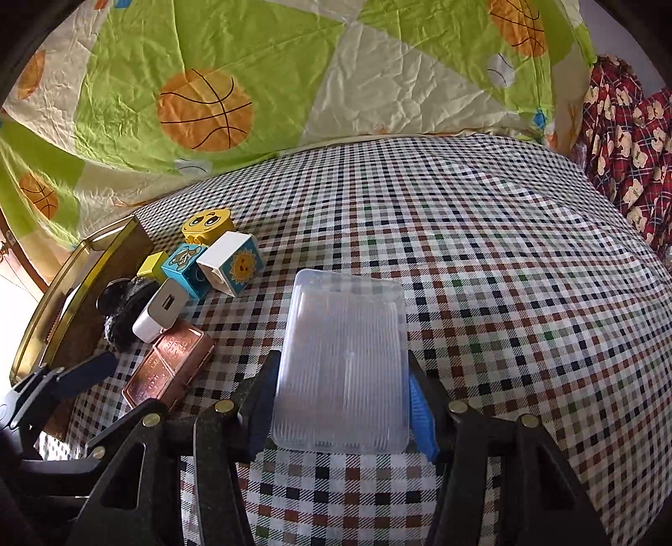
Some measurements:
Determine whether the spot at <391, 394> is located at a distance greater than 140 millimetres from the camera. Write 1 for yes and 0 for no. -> 0
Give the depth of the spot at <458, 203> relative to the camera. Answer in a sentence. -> I'd say 222 millimetres.
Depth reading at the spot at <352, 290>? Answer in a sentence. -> It's about 113 millimetres away.
